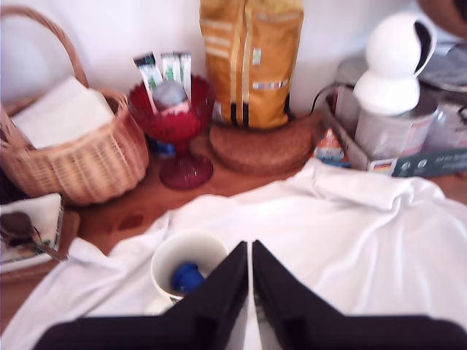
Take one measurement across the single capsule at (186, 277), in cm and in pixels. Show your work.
Real span ≈ 3.3 cm
Opposite edges: (173, 287), (197, 269)
Span in the image = √((197 − 173)² + (287 − 269)²) = 30 px
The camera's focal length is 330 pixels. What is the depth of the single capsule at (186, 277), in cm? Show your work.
Distance = focal length × real span ÷ span in the image = 330 × 3.3 ÷ 30 = 36.3 cm
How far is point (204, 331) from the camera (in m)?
0.06
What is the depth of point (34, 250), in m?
0.42
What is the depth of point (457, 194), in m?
0.53
